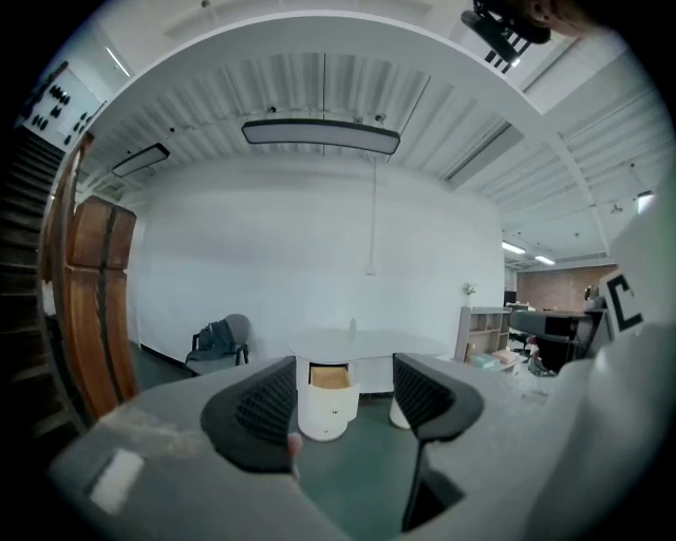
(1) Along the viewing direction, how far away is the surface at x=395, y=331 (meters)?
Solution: approximately 1.43 meters
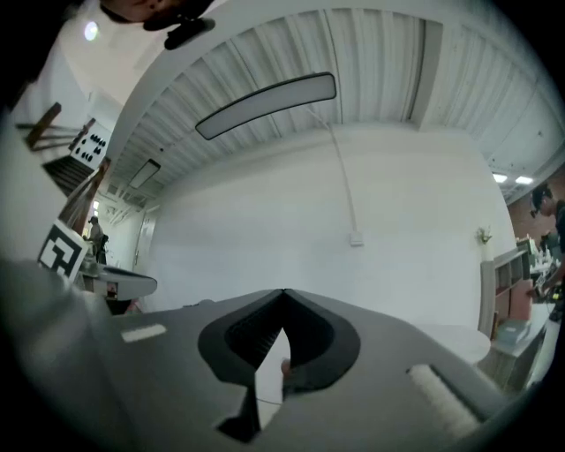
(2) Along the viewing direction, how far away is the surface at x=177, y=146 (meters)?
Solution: approximately 1.37 meters
